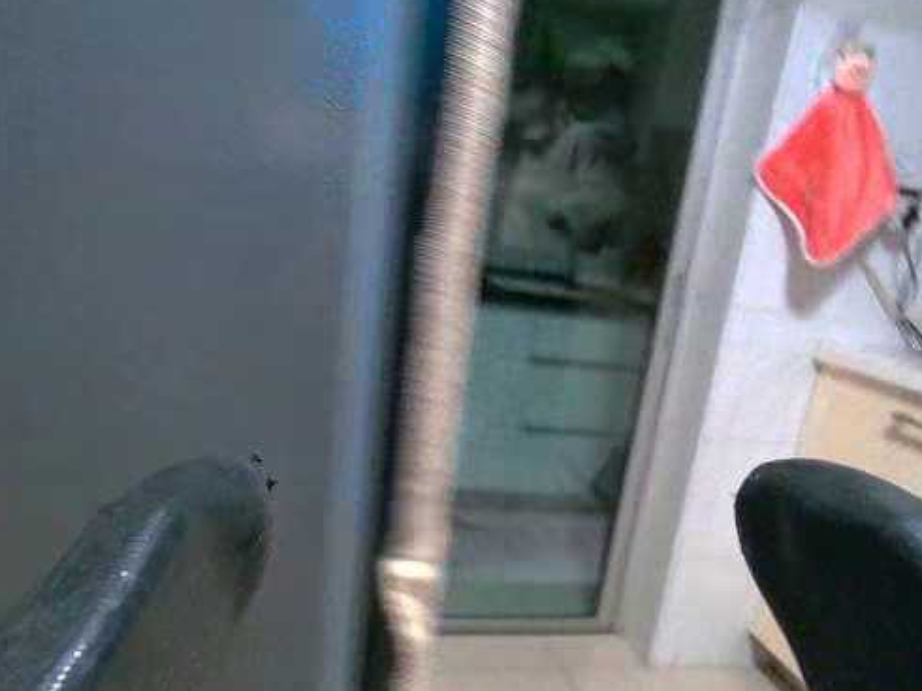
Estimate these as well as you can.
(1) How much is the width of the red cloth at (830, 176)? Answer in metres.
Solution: About 0.190 metres
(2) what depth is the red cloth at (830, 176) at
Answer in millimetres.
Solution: About 1209 millimetres
